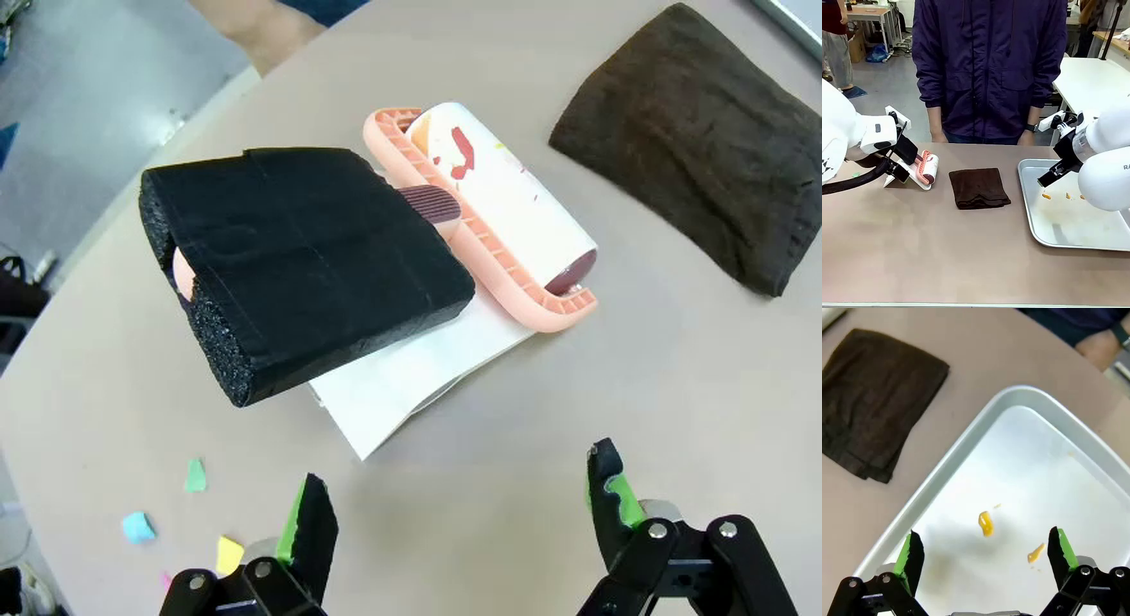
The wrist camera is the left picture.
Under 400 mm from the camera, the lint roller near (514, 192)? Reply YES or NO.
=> YES.
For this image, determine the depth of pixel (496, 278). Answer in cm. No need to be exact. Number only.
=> 19
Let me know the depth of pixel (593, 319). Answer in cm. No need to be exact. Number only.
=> 24
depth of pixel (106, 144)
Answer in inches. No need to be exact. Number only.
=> 40
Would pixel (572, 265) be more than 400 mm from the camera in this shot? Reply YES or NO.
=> NO.
